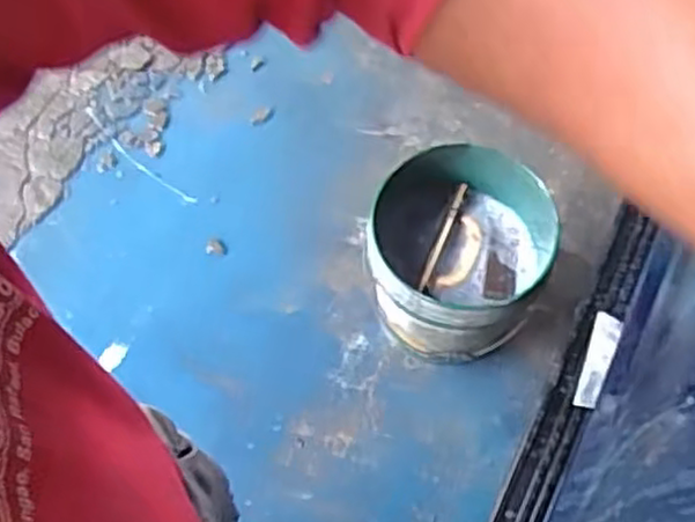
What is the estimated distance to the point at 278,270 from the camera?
1714 millimetres

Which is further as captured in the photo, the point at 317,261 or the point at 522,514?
the point at 317,261

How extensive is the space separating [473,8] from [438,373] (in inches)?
54.22

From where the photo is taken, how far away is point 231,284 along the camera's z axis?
5.606 feet

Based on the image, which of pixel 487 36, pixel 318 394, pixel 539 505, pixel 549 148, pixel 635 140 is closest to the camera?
pixel 635 140

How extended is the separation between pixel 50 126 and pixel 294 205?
1.986 feet

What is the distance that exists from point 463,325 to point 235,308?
545 millimetres

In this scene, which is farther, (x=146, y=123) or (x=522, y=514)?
(x=146, y=123)

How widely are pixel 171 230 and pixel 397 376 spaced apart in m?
0.581

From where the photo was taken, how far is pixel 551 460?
3.820 feet

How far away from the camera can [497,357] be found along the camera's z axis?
1.605 m

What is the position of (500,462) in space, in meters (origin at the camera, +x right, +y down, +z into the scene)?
(0.280, 0.370, 1.520)

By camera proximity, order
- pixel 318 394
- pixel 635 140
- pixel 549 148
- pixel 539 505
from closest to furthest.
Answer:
pixel 635 140 → pixel 539 505 → pixel 318 394 → pixel 549 148

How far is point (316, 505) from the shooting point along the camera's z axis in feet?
4.884

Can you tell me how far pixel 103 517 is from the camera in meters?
0.329

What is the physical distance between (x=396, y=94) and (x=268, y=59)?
31.0 cm

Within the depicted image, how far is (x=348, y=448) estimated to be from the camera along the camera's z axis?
1529mm

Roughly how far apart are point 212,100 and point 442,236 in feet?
2.395

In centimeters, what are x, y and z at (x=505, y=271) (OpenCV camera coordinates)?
(27.9, 1.9, 146.8)

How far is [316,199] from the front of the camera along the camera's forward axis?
1829 millimetres

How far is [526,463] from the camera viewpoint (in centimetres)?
116.0

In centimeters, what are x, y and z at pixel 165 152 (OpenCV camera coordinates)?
(-40.8, -24.4, 185.2)

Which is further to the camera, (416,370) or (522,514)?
(416,370)
